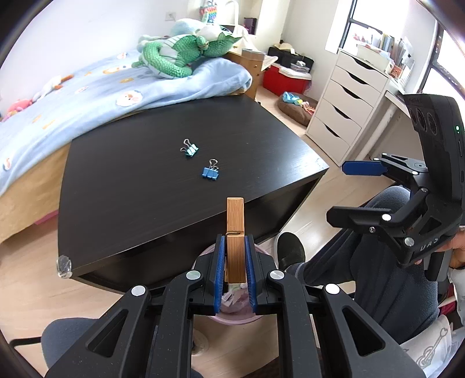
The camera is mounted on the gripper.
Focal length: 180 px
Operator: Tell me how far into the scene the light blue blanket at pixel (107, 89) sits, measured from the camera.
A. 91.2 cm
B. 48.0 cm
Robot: B
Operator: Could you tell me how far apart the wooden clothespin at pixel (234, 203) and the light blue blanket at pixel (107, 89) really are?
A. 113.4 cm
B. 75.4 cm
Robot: B
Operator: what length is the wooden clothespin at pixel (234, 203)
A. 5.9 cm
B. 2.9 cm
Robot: A
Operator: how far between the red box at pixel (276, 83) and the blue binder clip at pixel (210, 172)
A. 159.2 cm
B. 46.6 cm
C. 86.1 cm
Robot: A
